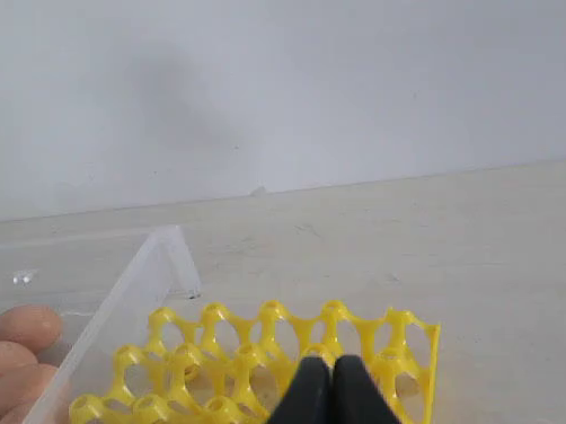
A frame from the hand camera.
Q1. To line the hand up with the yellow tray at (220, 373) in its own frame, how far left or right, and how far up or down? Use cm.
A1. left 8.0 cm, then down 15.3 cm

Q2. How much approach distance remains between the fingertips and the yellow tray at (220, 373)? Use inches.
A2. 9.6 in

